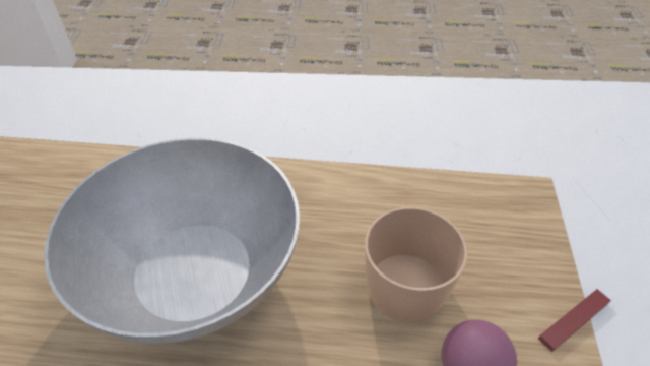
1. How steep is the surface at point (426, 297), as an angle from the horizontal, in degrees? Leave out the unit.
87
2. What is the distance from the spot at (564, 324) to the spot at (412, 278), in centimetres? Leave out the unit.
10.1
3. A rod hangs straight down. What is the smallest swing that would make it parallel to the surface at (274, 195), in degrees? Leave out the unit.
27
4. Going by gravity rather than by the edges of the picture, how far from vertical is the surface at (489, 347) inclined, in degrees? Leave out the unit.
81
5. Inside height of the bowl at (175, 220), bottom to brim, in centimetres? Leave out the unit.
5.5
